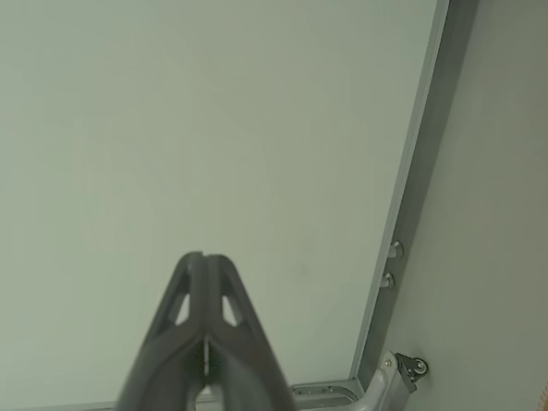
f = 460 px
1. What's the camera depth reading for the surface at (258,190)?
82.9 cm
2. What's the camera depth reading for the surface at (386,332)?
111.3 cm
3. What's the camera depth reading for the surface at (78,71)?
65.7 cm
4. What's the camera depth reading for the surface at (101,256)?
81.7 cm
5. What's the camera depth reading for the surface at (154,57)?
67.7 cm
6. What's the camera depth reading for the surface at (18,99)?
65.0 cm
